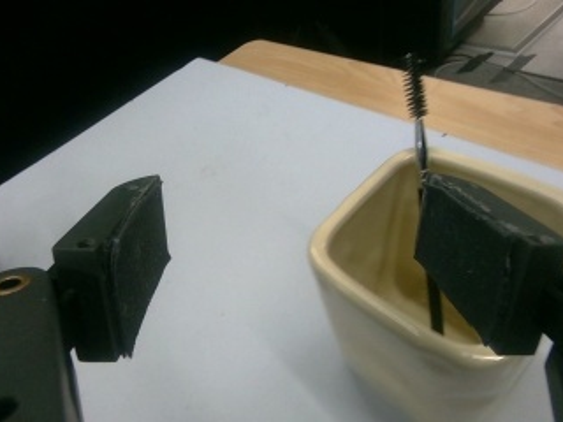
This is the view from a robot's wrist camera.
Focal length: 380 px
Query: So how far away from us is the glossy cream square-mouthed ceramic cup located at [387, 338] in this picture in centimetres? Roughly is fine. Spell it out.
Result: Fourteen centimetres
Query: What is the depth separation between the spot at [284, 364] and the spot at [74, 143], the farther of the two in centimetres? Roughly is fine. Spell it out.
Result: Twenty-six centimetres
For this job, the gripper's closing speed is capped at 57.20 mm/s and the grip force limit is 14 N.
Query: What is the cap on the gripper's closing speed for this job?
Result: 57.20 mm/s
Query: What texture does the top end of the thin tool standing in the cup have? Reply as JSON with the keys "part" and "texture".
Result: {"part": "top end of the thin tool", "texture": "bristly"}
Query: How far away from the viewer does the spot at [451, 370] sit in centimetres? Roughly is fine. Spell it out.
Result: Twelve centimetres
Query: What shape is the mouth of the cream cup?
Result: It is roughly square with rounded corners.
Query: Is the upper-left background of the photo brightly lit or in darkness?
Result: The upper-left background is in darkness.
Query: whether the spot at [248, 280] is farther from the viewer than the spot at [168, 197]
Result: No
